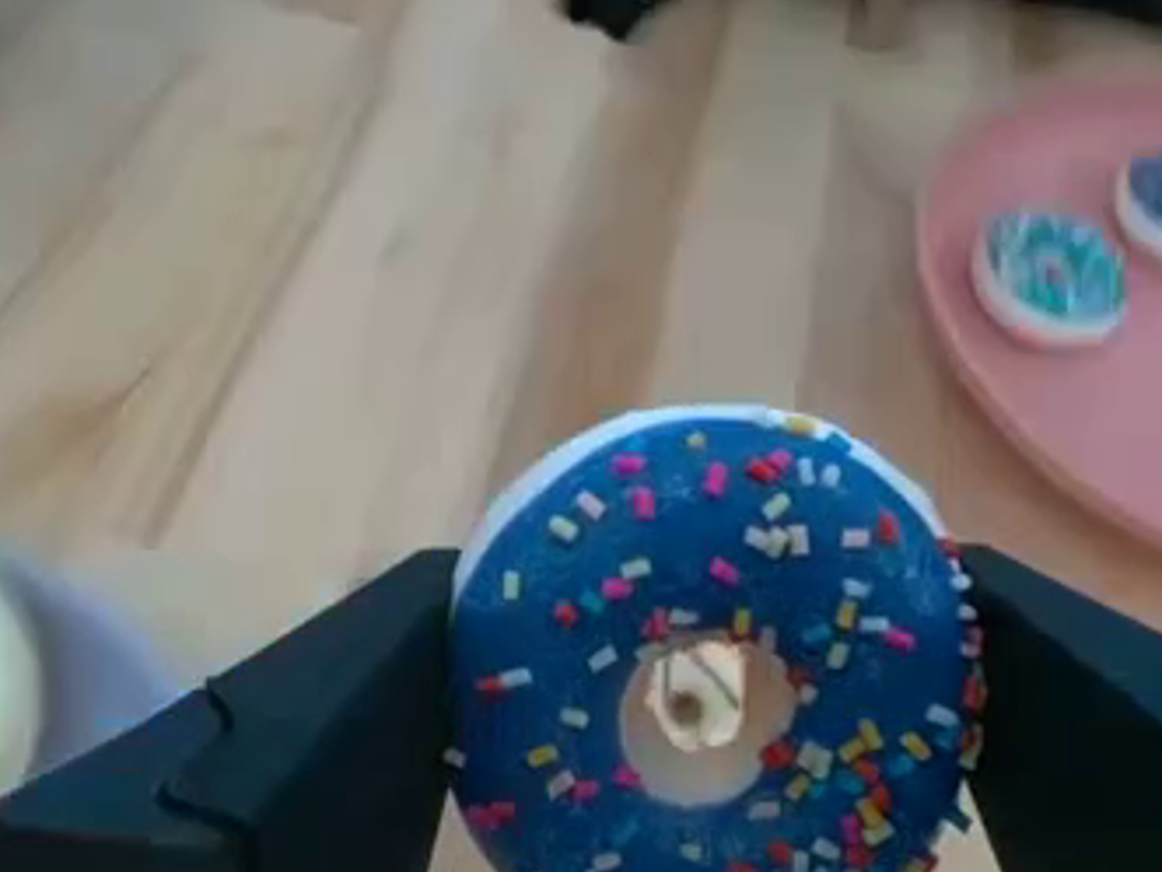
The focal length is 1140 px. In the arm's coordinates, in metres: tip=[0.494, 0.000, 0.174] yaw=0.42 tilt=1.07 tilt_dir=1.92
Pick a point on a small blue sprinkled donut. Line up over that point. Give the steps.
Small blue sprinkled donut: pixel (712, 534)
Spot straight below the gripper: (711, 606)
Gap right in the picture ≈ -0.003 m
Gap up in the picture ≈ -0.005 m (measured in the arm's xy plane; from this camera angle, the point appears above the landing spot)
Picture right, in the arm's axes = (cos(yaw), sin(yaw)) = (cos(0.42), sin(0.42)) = (0.913, 0.408)
Picture up, in the arm's axes = (-sin(yaw), cos(yaw)) = (-0.408, 0.913)
Move = gap right × picture right + gap up × picture up = -0.003 × (0.913, 0.408) + (-0.005) × (-0.408, 0.913) = (-0.001, -0.006) m
Target = tip + move = (0.494, 0.000) + (-0.001, -0.006) = (0.493, -0.006) m
Length of the move = √((-0.001)² + (-0.006)²) = 0.006 m
Lined up before moving (within 0.02 m)? 0.006 < 0.02, so yes
